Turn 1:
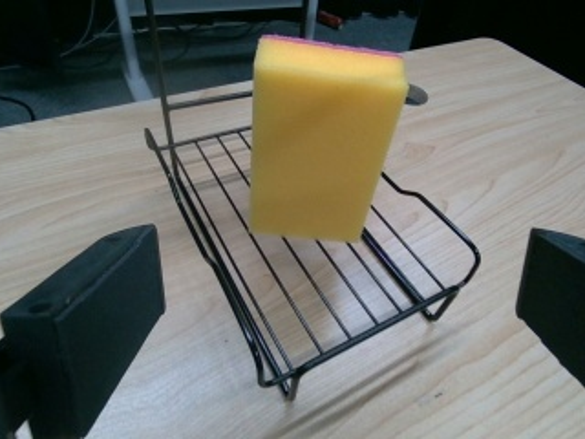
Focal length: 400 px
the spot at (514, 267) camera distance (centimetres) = 29.5
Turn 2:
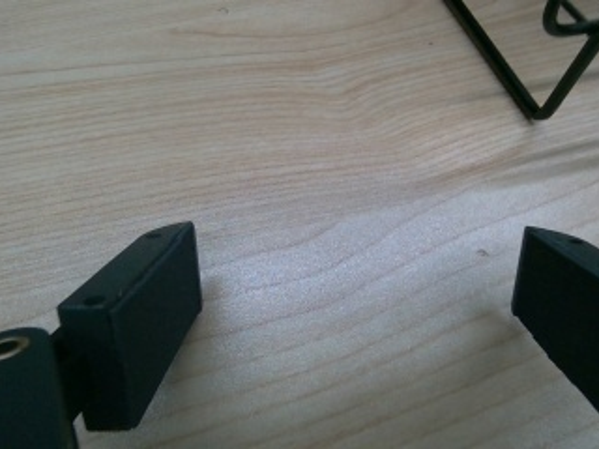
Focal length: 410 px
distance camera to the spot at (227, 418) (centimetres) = 9.1
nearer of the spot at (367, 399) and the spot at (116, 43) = spot at (367, 399)
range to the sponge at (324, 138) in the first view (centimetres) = 19.3
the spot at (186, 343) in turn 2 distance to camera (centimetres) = 9.9
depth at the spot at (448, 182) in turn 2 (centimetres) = 12.2
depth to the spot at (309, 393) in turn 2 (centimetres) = 9.3
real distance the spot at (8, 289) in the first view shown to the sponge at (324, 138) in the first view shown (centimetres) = 21.2
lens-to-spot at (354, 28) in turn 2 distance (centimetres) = 15.7
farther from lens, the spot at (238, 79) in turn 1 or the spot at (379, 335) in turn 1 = spot at (238, 79) in turn 1
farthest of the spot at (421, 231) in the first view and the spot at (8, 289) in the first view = spot at (421, 231) in the first view
